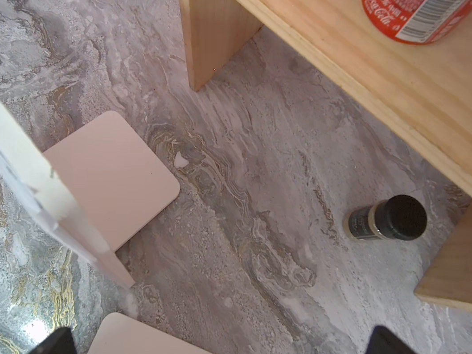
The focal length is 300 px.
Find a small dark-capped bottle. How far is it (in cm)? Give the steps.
Location: (386, 219)
Edges: (386, 199), (386, 239)
Size in pixels = 239 − 199 = 40 px
True size ≈ 3.9 cm
Distance = focal length × true size ÷ size in pixels = 300 × 3.9 ÷ 40 = 29.2 cm
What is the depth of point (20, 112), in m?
0.41
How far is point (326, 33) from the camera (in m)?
0.21
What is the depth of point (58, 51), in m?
0.44
